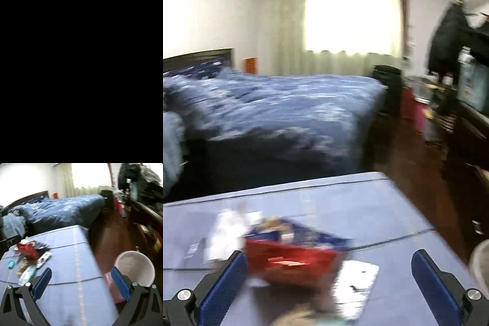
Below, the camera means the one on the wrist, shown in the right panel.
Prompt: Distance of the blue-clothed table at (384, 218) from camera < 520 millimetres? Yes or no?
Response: Yes.

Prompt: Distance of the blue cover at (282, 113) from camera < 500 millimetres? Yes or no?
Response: No.

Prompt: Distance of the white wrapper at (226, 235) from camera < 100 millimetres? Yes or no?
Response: No.

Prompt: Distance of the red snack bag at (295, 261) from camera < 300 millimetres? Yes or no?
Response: Yes.

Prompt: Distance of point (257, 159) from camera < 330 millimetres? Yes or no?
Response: No.

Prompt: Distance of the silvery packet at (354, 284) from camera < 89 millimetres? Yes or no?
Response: No.

